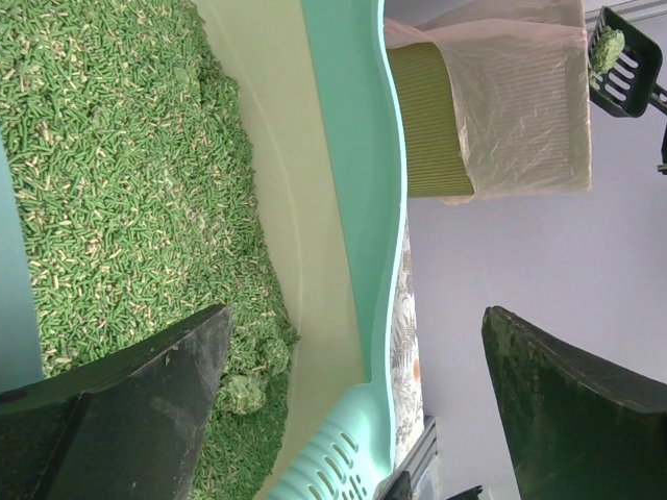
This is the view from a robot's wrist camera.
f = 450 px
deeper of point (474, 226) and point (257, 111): Point (474, 226).
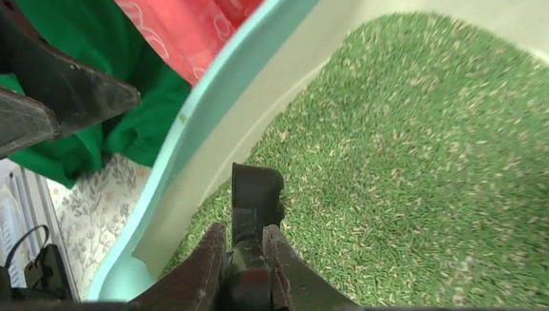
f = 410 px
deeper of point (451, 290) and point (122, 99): Point (451, 290).
